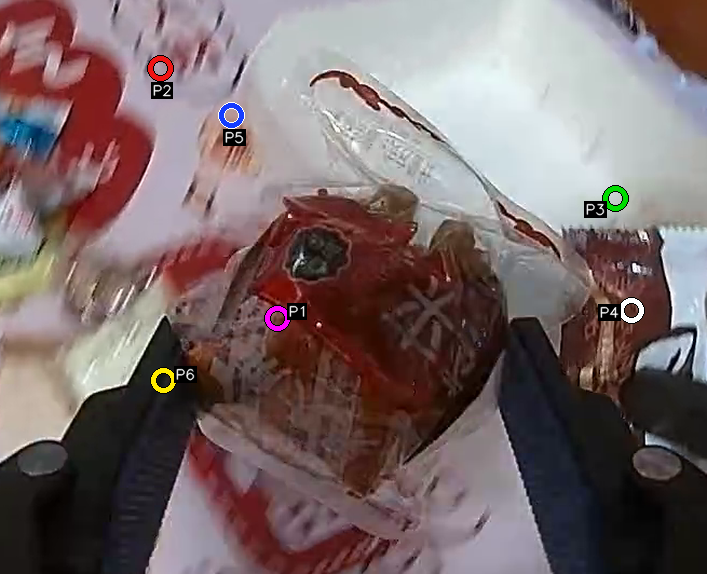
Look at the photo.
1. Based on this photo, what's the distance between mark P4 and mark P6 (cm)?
12.0
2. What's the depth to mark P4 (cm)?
16.3
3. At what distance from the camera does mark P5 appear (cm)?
44.9
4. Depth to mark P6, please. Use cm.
10.0
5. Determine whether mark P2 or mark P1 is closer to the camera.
mark P1
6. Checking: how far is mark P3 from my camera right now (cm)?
46.0
